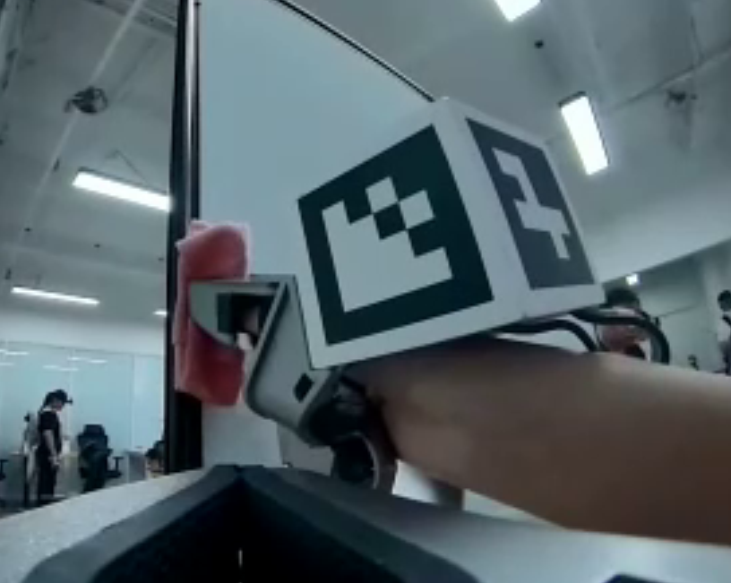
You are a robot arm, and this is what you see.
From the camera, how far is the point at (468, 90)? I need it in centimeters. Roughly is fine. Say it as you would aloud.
Three hundred one centimetres

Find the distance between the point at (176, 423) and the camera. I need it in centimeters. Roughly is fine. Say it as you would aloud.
Twenty-two centimetres

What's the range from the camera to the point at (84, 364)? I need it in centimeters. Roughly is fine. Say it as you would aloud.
Three hundred sixty-two centimetres

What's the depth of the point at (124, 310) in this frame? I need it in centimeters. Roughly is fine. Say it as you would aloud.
Four hundred ten centimetres

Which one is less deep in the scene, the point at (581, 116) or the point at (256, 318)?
The point at (256, 318)

